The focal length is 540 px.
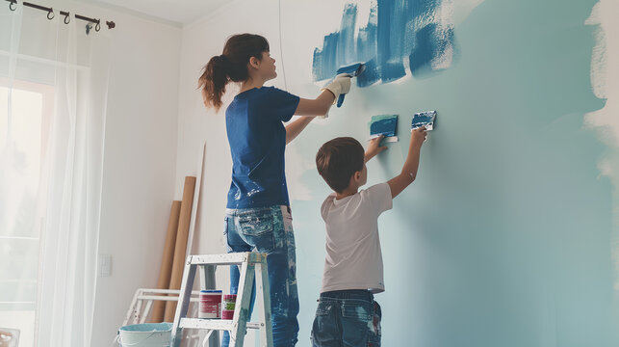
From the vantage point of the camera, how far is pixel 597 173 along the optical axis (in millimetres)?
1456

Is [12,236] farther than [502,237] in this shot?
Yes

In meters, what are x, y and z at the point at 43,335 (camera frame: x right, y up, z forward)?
(-1.31, -0.80, 2.68)

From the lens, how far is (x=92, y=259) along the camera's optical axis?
2.88 m

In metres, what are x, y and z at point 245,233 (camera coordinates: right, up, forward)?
(-0.21, -0.20, 1.77)

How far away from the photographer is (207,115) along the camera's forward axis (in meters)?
3.16

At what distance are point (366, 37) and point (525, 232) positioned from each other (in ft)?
3.30

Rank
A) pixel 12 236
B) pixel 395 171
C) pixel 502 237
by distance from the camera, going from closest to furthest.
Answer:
pixel 502 237 < pixel 395 171 < pixel 12 236

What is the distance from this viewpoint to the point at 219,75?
1913 mm

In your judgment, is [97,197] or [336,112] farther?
[97,197]

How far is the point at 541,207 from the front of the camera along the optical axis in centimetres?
156

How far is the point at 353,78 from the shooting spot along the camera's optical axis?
2.22 metres

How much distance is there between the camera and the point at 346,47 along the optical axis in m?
2.26

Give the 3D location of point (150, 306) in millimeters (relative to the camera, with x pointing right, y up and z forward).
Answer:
(-875, -729, 2992)

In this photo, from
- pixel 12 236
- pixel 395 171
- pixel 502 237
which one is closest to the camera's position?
pixel 502 237

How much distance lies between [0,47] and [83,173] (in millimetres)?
721

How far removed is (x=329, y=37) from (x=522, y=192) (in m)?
1.12

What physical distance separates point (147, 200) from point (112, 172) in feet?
0.89

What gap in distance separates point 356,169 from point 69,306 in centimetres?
180

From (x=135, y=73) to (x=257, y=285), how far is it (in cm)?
205

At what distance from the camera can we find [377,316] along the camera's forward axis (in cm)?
173

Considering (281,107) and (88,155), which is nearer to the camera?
(281,107)

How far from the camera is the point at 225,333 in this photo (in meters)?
1.78
